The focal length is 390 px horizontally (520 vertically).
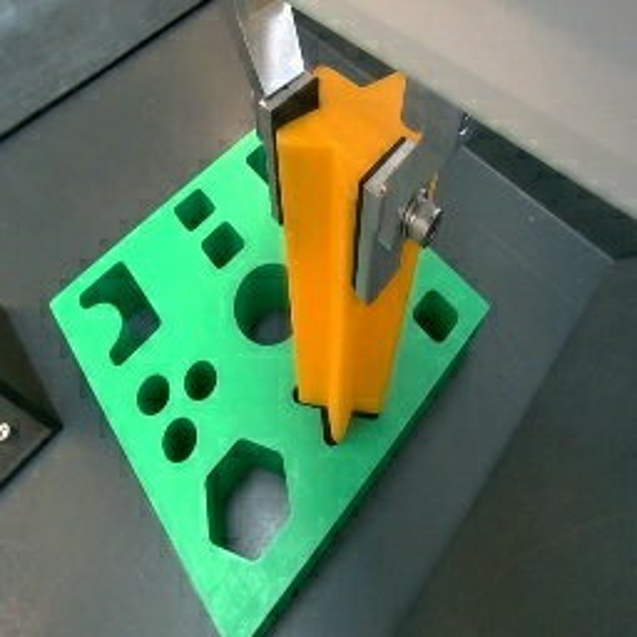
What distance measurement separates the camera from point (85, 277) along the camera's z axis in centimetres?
29.8

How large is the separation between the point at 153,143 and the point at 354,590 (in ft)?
1.270

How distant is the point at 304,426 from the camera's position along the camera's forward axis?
9.68 inches

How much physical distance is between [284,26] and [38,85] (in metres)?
0.468

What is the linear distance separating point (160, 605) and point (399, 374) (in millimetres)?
194

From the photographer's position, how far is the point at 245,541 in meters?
0.267

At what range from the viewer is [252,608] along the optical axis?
208mm

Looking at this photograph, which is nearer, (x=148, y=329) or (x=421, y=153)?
(x=421, y=153)

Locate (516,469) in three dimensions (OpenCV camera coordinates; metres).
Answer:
(0.143, 0.079, 0.269)

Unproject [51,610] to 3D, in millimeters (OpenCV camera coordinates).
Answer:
(-171, 144, 253)

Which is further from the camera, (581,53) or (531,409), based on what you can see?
(531,409)

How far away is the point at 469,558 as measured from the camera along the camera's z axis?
0.250m

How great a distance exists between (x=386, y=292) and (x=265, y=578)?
0.462ft

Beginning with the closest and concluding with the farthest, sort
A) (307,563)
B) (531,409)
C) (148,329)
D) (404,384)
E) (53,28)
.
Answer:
(307,563) → (404,384) → (531,409) → (148,329) → (53,28)

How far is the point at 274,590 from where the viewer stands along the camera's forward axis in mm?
211

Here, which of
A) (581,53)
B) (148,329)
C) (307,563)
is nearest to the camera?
(581,53)

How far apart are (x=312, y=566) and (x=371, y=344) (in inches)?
5.05

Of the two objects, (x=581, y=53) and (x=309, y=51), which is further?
(x=309, y=51)

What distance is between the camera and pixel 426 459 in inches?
11.21

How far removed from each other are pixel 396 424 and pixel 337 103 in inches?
6.24

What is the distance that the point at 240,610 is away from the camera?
0.207 m

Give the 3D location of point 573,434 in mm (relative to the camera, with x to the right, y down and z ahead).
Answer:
(173, 57, 254)

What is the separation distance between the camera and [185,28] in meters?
0.509
